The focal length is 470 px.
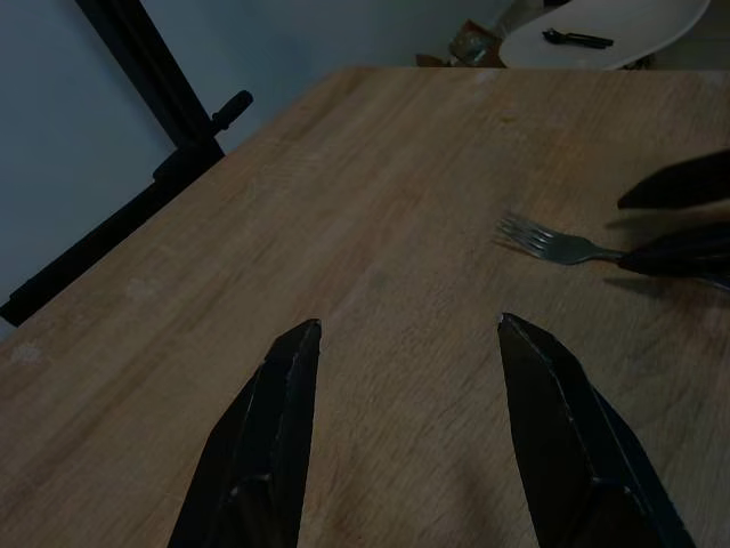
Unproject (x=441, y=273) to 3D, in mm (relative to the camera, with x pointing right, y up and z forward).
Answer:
(46, 0, 291)

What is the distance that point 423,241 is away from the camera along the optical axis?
12.41 inches

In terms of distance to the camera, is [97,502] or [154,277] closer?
[97,502]

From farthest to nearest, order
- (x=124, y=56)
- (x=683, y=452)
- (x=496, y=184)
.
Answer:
(x=124, y=56)
(x=496, y=184)
(x=683, y=452)

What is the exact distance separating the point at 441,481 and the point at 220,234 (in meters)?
0.266

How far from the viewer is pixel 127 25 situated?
65.7 centimetres

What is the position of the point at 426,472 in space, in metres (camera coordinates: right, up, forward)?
(0.026, -0.091, 0.212)

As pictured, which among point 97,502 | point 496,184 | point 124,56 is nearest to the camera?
point 97,502

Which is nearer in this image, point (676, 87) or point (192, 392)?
point (192, 392)

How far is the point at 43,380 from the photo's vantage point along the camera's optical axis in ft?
1.053

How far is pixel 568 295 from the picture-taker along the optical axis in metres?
0.256

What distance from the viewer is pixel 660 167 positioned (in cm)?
30.5

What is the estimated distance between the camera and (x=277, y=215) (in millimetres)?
383

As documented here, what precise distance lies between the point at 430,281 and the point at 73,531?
23.3 centimetres

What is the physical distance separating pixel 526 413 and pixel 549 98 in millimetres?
374

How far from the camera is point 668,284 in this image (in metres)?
0.243

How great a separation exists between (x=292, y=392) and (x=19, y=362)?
0.356m

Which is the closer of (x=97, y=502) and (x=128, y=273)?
(x=97, y=502)

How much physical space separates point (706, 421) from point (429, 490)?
0.396 feet

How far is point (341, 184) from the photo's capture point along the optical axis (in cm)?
39.0

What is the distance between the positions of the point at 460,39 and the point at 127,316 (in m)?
1.306

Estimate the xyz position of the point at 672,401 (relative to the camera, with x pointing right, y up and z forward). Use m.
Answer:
(0.134, -0.057, 0.205)

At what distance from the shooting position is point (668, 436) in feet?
0.643
